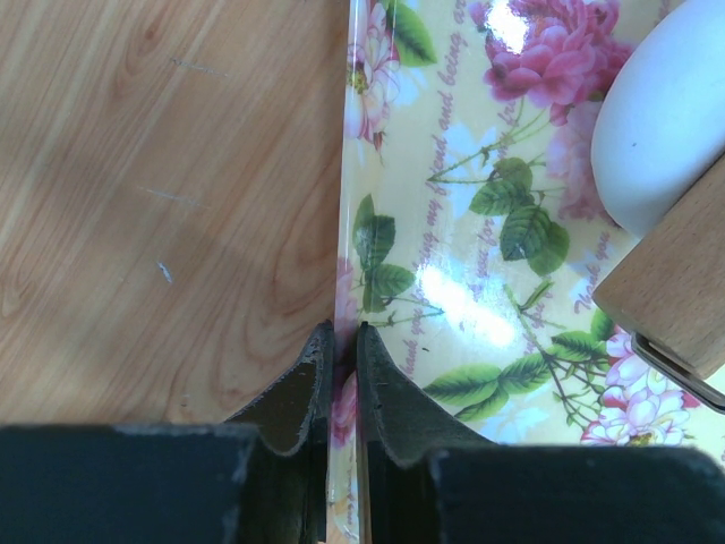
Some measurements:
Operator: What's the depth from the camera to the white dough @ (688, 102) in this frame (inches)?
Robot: 4.2 in.
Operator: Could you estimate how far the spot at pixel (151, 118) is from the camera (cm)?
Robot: 13.0 cm.
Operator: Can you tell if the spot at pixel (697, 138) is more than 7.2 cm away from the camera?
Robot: Yes.
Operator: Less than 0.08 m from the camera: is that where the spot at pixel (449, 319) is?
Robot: No.
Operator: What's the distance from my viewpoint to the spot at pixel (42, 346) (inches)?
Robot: 5.8 in.
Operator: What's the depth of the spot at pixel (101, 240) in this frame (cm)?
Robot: 13.9 cm.
